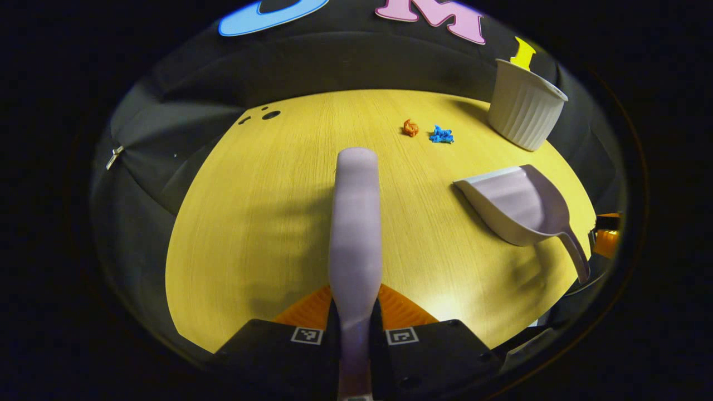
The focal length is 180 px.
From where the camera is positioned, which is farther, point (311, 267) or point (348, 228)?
point (311, 267)

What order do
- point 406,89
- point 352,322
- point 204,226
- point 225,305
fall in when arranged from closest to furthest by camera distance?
point 352,322 < point 225,305 < point 204,226 < point 406,89

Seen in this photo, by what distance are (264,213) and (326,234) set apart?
0.305 ft

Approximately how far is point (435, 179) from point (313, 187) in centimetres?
17.6

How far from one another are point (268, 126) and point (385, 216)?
35.7 cm

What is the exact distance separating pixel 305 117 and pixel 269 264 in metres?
0.35

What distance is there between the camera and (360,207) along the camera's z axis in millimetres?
121

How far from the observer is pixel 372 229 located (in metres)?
0.12

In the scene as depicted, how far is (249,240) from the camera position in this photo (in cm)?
19.3

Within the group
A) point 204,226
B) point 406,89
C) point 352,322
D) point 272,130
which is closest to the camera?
point 352,322

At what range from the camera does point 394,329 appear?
0.07 meters

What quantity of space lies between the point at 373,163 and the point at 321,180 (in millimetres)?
118

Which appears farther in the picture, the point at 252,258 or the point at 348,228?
the point at 252,258

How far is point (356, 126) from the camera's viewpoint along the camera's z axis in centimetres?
32.1

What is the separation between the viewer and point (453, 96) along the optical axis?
474mm

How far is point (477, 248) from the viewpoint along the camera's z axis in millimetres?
179

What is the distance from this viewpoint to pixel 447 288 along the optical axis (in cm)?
15.5

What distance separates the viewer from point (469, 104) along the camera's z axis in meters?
0.44

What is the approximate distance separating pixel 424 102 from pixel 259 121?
45.9 centimetres

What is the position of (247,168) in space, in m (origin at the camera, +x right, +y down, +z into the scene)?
(-0.191, -0.072, 0.266)

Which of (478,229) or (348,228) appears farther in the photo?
(478,229)

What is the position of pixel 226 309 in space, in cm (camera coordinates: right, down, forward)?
(-15.9, 14.7, 13.8)

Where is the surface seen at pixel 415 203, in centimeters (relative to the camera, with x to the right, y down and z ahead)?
(7.6, -0.2, 21.9)
